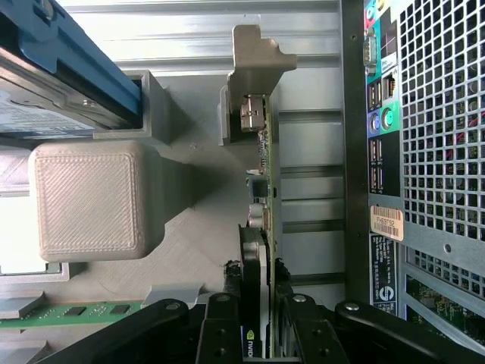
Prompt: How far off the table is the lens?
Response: It's 21.3 cm up.

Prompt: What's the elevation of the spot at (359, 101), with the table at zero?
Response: Its height is 1.9 cm.

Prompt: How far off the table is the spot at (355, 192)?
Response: Its height is 1.5 cm.

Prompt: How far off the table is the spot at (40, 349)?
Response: Its height is 0.0 cm.

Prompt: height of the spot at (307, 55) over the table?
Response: It's 0.0 cm up.

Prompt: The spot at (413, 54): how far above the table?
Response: It's 6.8 cm up.

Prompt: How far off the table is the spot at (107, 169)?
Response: It's 14.2 cm up.

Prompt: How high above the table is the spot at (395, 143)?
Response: It's 4.9 cm up.

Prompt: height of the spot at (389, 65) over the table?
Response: Its height is 4.7 cm.

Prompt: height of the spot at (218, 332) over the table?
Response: Its height is 12.9 cm.

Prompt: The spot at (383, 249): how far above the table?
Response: Its height is 1.6 cm.

